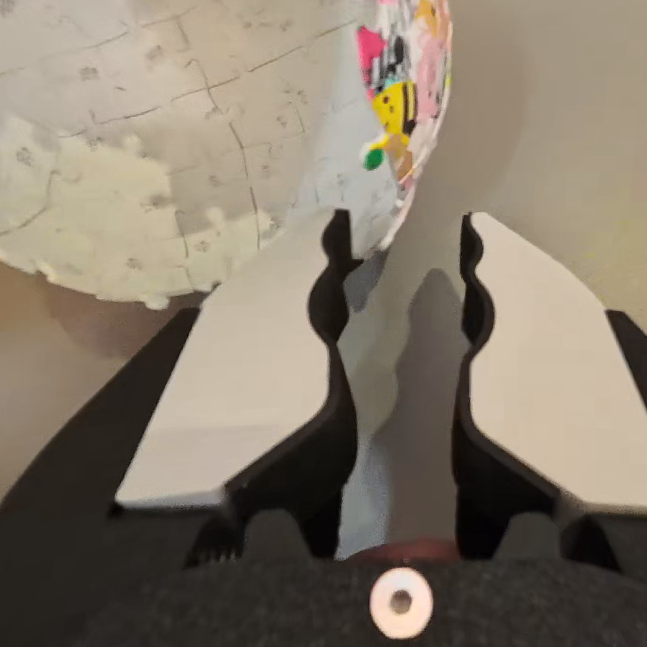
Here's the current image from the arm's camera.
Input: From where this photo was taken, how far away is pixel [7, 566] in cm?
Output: about 7 cm
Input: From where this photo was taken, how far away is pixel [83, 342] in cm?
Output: about 20 cm
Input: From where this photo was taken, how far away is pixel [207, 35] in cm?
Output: about 10 cm
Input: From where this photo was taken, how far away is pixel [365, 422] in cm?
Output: about 17 cm
